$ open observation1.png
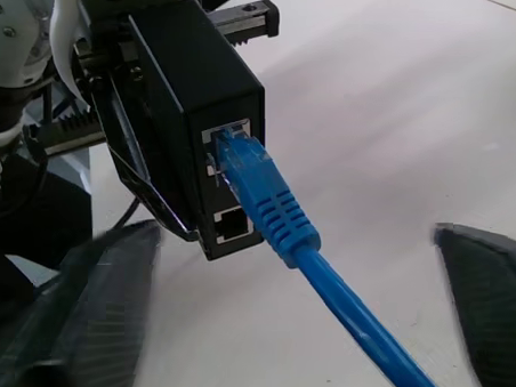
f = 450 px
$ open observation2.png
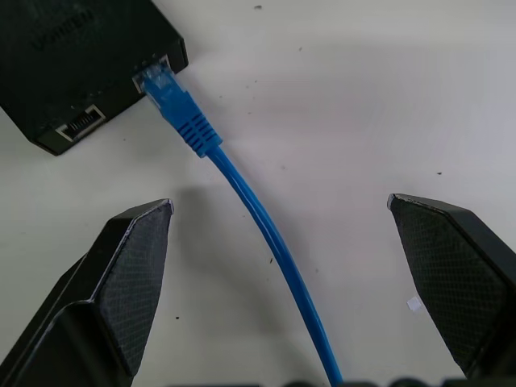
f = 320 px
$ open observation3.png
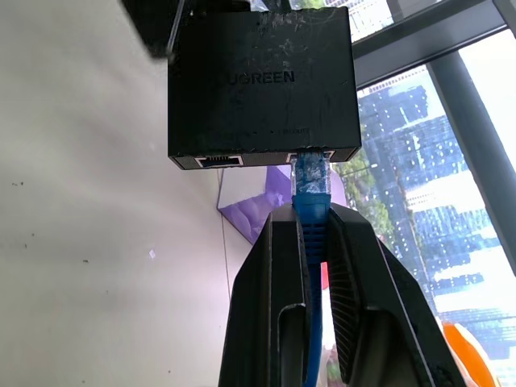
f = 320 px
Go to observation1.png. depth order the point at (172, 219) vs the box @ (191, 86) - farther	the point at (172, 219)
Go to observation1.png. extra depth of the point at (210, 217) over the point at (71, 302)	6 centimeters
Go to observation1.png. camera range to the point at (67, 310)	6 centimeters
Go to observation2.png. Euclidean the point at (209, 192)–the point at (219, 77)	5 centimeters
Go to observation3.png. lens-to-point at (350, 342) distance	7 centimeters
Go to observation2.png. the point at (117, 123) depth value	12 centimeters
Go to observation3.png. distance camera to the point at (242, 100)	10 centimeters
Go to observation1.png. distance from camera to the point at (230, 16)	17 centimeters
